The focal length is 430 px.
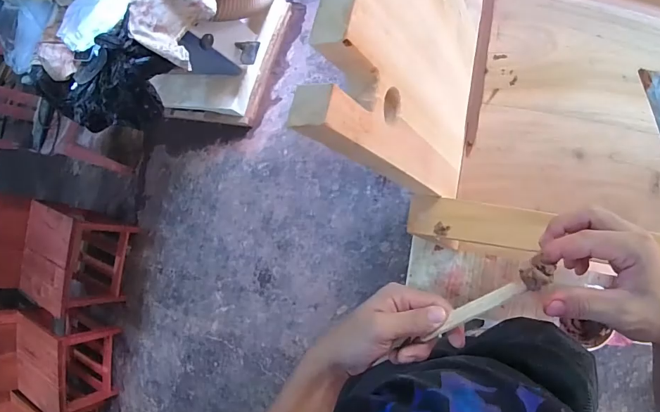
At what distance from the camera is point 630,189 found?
39.4 centimetres

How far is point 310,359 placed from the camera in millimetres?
366

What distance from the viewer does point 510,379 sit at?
0.41 meters

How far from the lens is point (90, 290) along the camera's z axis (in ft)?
7.09

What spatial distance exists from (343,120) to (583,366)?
1.349ft

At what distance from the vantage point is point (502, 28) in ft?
1.54

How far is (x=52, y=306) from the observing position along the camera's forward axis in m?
1.61

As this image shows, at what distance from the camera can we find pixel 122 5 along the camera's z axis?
92.7 centimetres

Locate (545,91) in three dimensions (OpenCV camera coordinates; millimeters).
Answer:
(237, -142, 442)

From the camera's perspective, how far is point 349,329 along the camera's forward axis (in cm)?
35.4

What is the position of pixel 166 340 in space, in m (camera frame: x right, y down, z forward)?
(-0.818, 0.600, 1.918)

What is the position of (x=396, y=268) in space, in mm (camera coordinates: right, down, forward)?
(235, 221, 1500)

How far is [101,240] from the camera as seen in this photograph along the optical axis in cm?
224.0
